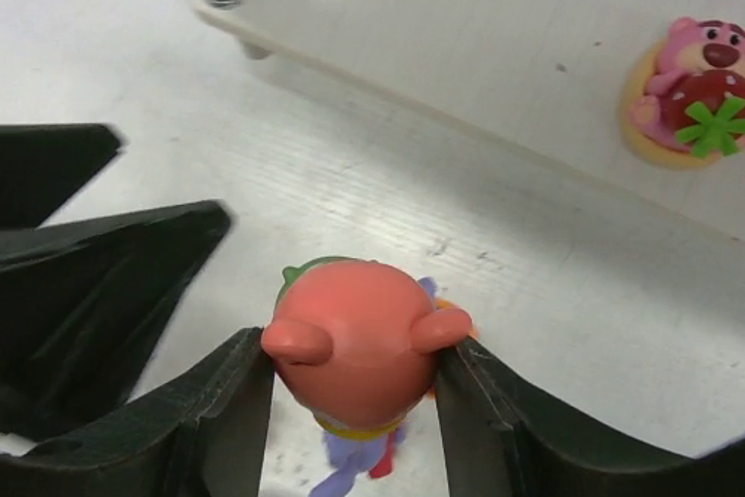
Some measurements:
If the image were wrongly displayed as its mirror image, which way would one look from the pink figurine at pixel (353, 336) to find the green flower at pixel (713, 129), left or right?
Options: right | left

left

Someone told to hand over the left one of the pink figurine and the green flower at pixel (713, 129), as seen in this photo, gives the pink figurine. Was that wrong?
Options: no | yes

no

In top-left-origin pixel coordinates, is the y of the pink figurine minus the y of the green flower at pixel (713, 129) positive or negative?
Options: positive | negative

positive

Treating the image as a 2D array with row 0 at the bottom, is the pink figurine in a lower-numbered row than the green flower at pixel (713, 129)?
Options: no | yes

yes

